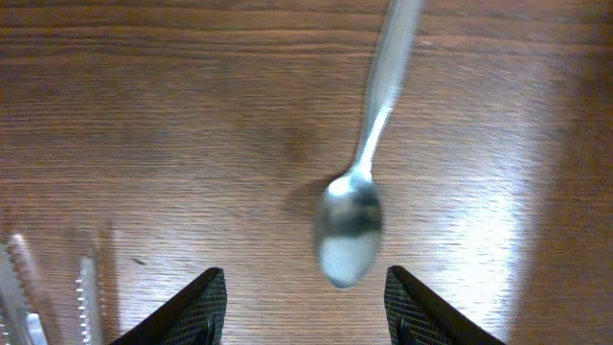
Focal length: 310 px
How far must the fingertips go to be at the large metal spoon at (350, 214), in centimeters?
~3.7 cm

